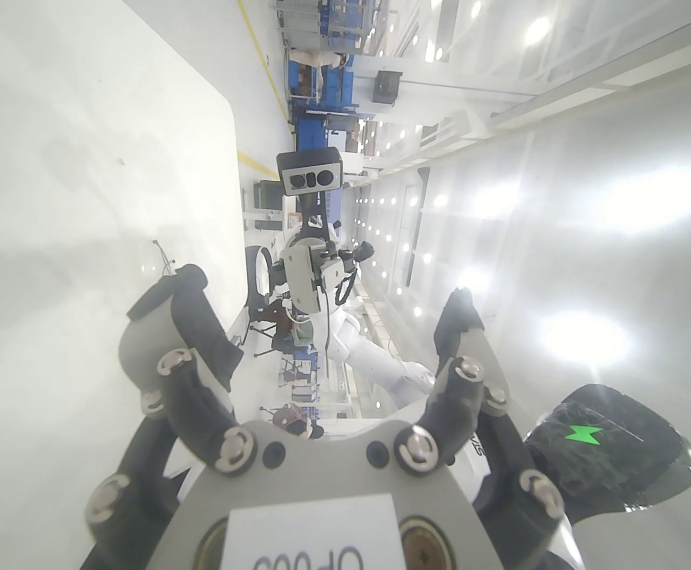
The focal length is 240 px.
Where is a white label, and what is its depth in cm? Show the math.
Pixel: (353, 533)
Opposite edges: (227, 531), (398, 531)
Size in the image = 398 − 227 = 171 px
Real size ≈ 3.3 cm
Depth = focal length × real size ÷ size in the image = 240 × 3.3 ÷ 171 = 4.6 cm
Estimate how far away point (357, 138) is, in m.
6.63
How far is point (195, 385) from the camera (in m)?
0.07
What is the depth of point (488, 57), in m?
4.83
